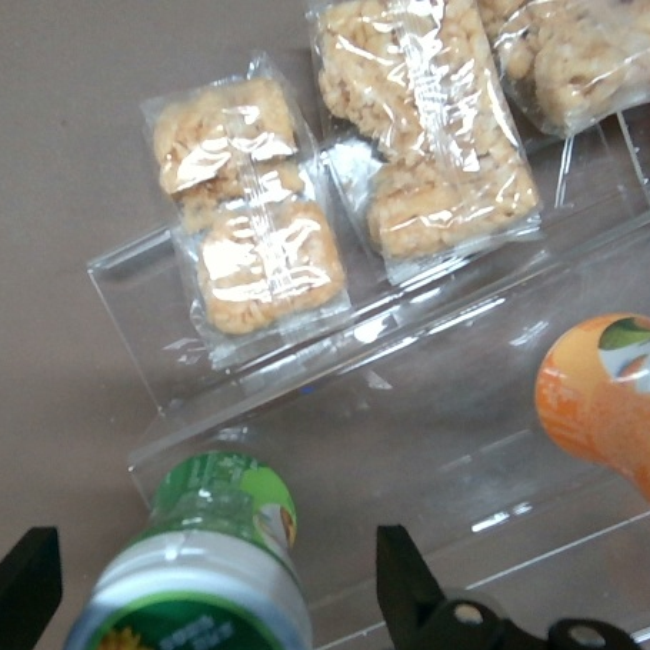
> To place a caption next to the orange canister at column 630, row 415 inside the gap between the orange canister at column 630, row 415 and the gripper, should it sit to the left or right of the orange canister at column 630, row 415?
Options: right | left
left
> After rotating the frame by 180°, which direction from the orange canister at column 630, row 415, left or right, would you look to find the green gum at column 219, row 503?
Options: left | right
right
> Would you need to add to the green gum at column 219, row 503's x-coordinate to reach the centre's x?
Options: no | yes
yes
